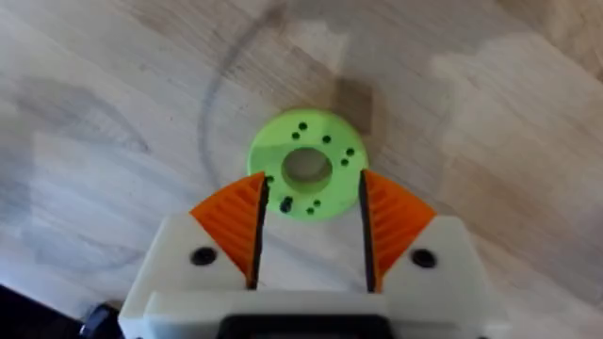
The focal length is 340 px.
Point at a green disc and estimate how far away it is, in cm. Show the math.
Pixel: (306, 136)
Endpoints: (291, 216), (322, 110)
Size in pixels = √((322 - 291)² + (216 - 110)²) = 110 px
Physical size ≈ 8.4 cm
Depth = focal length · physical size / size in pixels = 340 · 8.4 / 110 = 26.0 cm
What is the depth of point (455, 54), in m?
0.228
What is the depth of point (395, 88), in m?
0.240
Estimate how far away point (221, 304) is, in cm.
11.0
